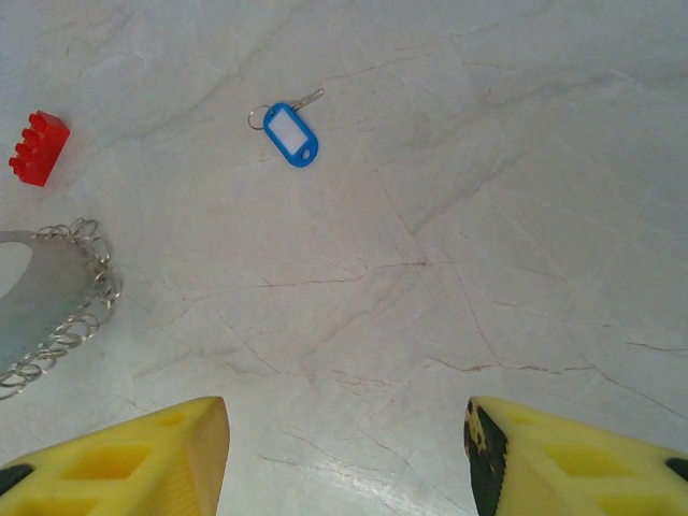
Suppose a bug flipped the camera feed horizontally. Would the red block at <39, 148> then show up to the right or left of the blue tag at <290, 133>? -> right
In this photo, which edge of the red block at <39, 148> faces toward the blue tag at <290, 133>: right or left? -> right
